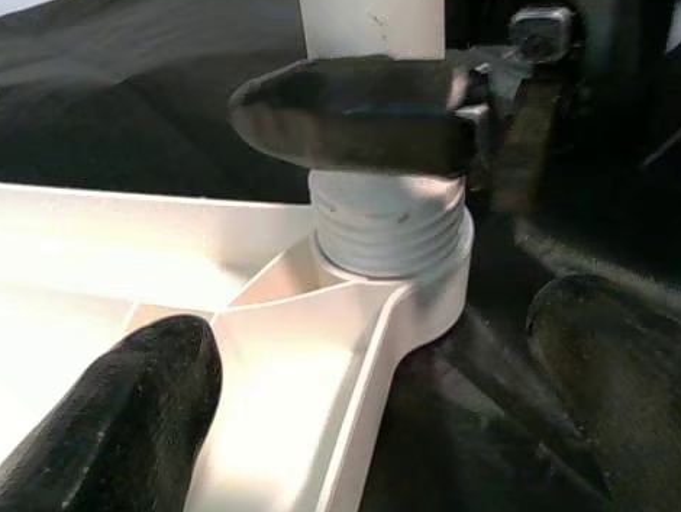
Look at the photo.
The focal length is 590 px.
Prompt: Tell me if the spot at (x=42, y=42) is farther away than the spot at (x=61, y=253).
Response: Yes.

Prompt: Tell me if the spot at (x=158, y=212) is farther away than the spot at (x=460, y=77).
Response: Yes.

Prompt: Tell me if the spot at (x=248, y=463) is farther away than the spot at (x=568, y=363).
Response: Yes.

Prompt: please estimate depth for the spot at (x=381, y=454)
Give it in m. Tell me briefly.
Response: The range from the camera to the spot at (x=381, y=454) is 0.187 metres.

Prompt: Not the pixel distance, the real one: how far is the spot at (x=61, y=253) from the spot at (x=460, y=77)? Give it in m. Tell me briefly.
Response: Going straight from the spot at (x=61, y=253) to the spot at (x=460, y=77) covers 0.192 metres.

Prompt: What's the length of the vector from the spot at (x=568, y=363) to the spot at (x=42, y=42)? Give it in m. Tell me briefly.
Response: The Euclidean distance from the spot at (x=568, y=363) to the spot at (x=42, y=42) measures 0.470 metres.

